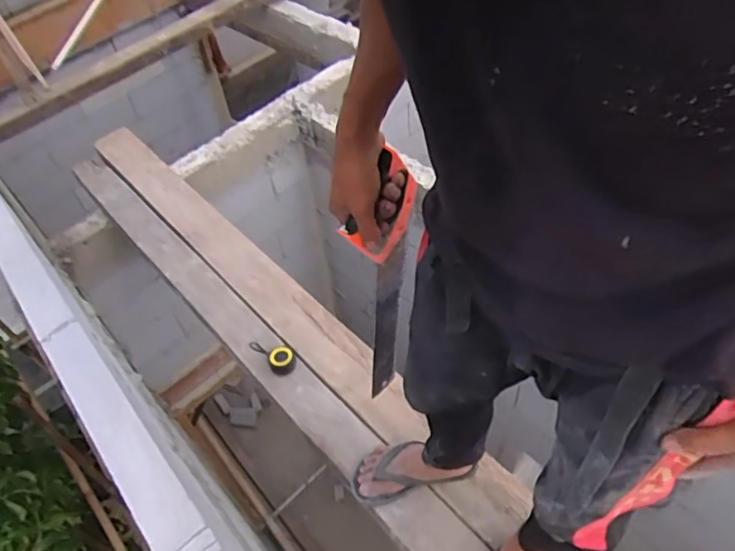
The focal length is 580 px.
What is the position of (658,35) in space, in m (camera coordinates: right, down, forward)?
(0.100, -0.083, 0.213)

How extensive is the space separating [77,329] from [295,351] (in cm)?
60.1

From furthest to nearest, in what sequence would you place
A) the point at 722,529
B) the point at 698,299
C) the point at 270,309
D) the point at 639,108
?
the point at 722,529 → the point at 270,309 → the point at 698,299 → the point at 639,108

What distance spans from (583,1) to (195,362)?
2.81 m

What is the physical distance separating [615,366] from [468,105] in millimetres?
276

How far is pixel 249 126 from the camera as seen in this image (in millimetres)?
2440

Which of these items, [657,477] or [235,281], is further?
[235,281]

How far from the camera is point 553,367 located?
56.0 cm

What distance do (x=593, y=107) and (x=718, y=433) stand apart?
0.35 metres

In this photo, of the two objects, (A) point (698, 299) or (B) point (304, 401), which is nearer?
(A) point (698, 299)

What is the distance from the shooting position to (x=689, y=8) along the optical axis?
0.20 meters

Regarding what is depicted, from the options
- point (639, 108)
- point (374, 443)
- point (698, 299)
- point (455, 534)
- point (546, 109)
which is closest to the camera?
point (639, 108)

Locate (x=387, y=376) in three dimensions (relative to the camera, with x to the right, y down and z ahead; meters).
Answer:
(0.034, 0.185, 1.074)

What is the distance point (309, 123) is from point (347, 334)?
1.18 meters

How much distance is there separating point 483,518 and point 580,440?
0.73m

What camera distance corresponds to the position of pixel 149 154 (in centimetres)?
209.3

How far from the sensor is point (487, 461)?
51.74 inches

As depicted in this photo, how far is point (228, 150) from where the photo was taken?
2.37 meters

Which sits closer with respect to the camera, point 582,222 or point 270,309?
point 582,222

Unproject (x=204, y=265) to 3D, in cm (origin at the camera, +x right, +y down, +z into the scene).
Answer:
(-51.8, -3.0, 179.9)

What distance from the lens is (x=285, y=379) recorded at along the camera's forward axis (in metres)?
1.50

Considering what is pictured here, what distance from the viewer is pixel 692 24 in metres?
0.20

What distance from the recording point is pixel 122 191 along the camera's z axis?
81.00 inches
